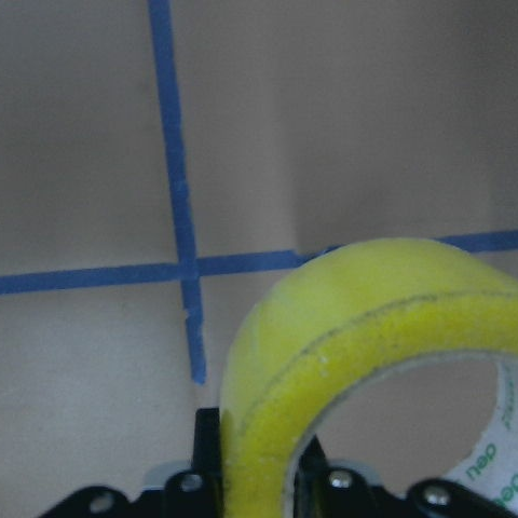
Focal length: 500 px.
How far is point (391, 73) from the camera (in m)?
0.235
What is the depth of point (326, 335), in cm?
11.7
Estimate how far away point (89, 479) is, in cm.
28.2
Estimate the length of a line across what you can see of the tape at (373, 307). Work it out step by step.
Real size ≈ 8.6 cm
Edges: (221, 431), (507, 275)
Apparent size = √((507 - 221)² + (431 - 275)²) = 326 px
